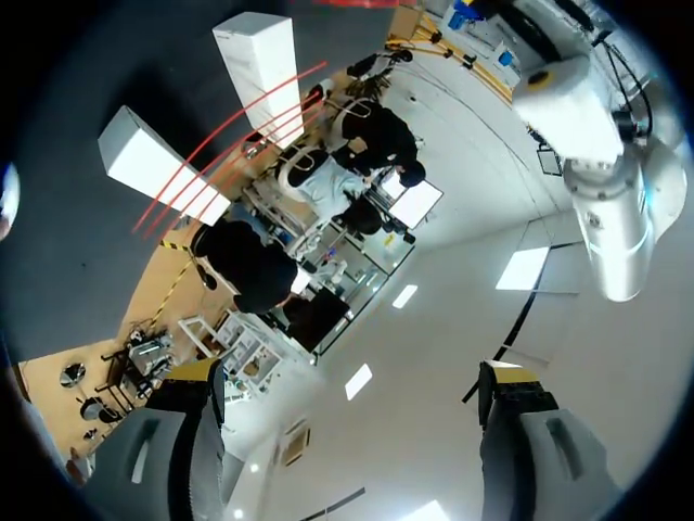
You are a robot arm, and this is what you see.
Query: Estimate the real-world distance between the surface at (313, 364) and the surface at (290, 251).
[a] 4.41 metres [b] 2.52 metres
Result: [a] 4.41 metres
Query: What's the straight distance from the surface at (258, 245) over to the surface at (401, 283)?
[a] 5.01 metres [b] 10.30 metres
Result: [a] 5.01 metres
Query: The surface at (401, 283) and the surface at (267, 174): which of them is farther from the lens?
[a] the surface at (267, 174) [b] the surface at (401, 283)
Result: [b] the surface at (401, 283)
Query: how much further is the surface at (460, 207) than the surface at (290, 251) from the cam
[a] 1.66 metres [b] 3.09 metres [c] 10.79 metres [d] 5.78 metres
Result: [a] 1.66 metres
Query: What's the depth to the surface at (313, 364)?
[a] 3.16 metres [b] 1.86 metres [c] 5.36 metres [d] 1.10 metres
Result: [c] 5.36 metres
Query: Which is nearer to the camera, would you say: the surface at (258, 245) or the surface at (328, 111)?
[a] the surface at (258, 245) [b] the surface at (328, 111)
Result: [a] the surface at (258, 245)
